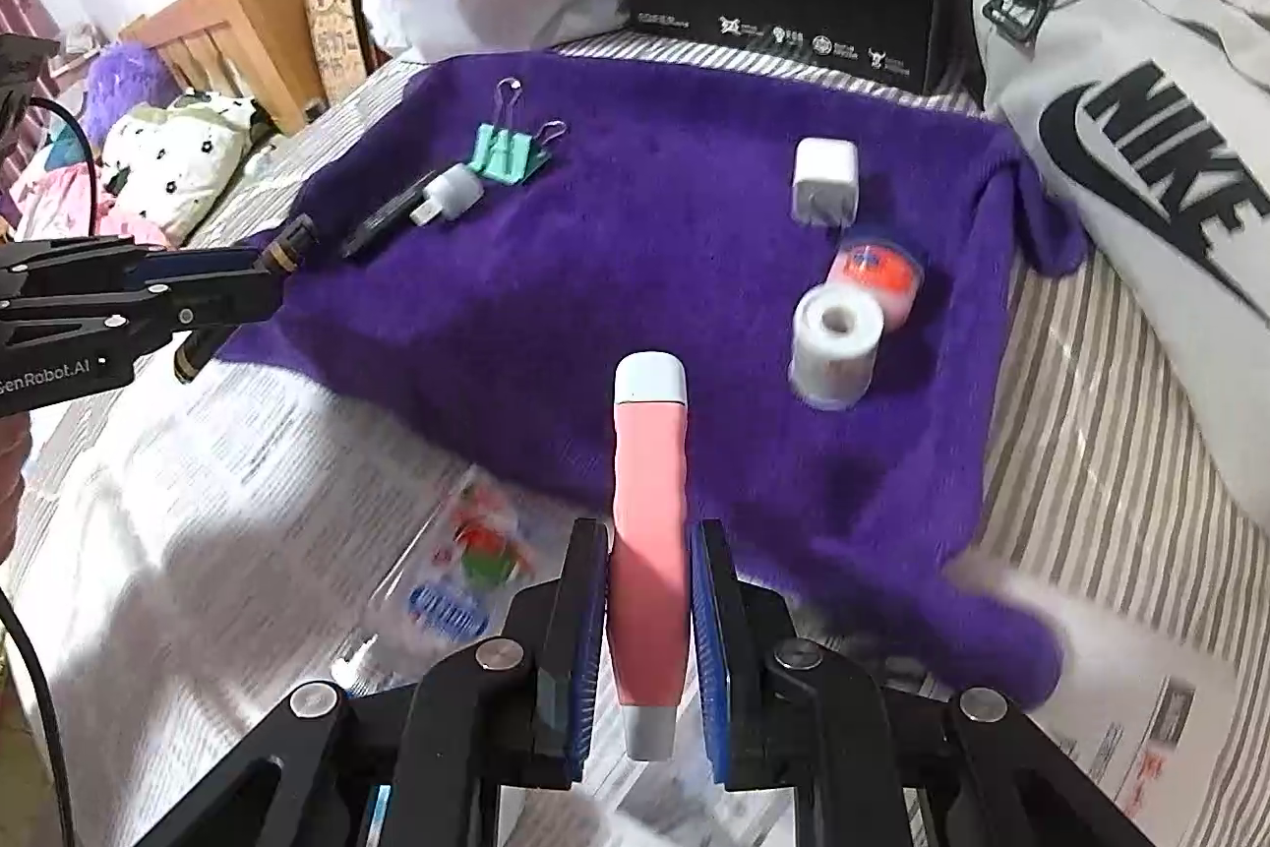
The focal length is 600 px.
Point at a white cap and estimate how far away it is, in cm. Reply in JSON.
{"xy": [650, 379], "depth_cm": 13.2}
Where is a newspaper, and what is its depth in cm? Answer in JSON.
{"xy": [243, 503], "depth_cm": 22.5}
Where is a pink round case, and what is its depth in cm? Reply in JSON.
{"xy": [877, 271], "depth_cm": 20.4}
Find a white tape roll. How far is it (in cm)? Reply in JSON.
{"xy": [835, 334], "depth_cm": 19.1}
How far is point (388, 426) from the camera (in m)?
0.235
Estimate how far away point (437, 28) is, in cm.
36.7
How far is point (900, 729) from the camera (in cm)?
6.5
